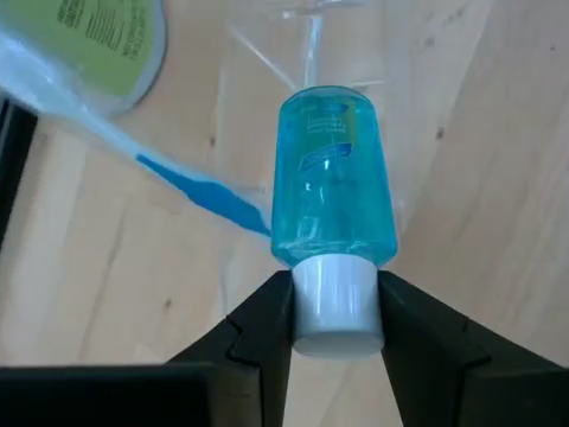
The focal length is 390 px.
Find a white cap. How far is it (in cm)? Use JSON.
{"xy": [337, 312], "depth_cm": 8.8}
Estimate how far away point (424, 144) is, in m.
0.20
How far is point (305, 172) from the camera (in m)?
0.11
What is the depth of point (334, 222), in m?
0.10
